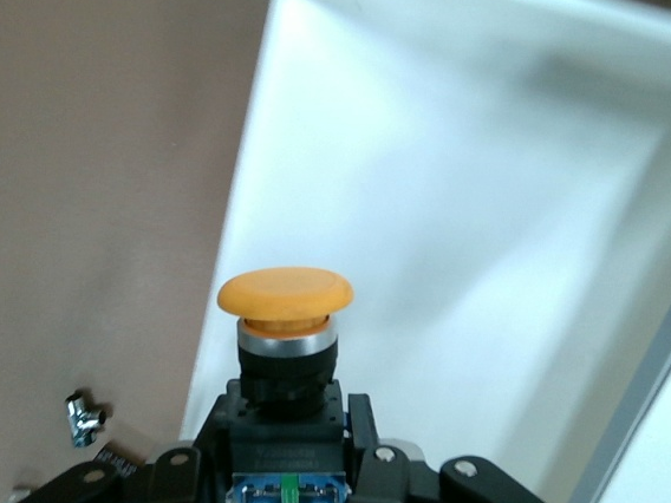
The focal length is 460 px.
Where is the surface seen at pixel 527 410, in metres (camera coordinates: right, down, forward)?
(0.109, 0.091, 0.262)

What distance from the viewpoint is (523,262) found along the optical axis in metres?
0.237

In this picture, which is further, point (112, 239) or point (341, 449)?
point (112, 239)

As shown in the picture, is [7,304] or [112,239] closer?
[112,239]

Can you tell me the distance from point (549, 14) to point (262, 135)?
5.28 inches

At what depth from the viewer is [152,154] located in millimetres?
428

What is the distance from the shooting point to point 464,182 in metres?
0.225

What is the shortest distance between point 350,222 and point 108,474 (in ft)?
0.515

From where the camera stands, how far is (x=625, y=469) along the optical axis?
0.243m

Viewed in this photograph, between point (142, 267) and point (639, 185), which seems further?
point (142, 267)

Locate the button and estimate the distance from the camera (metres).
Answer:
[286,319], 0.122 metres

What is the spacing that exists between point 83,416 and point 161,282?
0.192 metres

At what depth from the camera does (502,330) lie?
248 mm

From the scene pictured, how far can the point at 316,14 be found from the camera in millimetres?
203

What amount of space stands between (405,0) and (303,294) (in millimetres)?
137

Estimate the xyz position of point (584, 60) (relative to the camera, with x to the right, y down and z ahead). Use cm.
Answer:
(11.0, -8.4, 20.3)

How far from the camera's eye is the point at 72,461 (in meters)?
0.544

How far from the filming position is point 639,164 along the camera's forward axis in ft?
0.722
